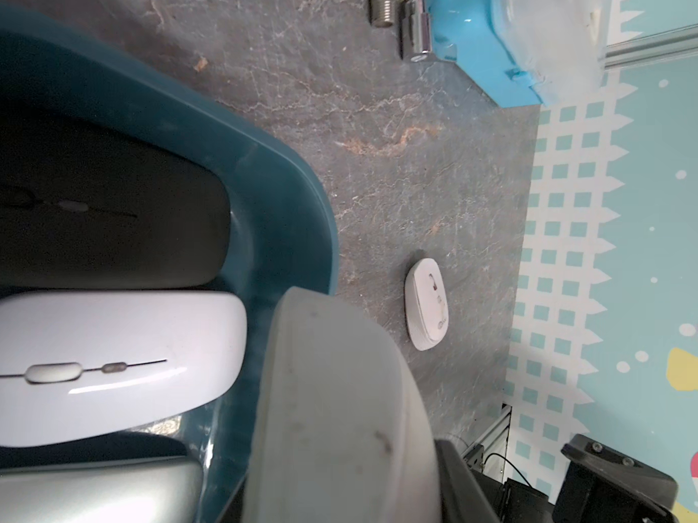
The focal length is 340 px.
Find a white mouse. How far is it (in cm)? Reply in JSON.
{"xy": [425, 302], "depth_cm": 35.7}
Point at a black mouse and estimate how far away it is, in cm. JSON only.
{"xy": [14, 195], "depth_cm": 11.4}
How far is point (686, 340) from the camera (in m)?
0.61
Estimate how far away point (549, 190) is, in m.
0.77
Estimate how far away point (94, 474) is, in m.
0.14
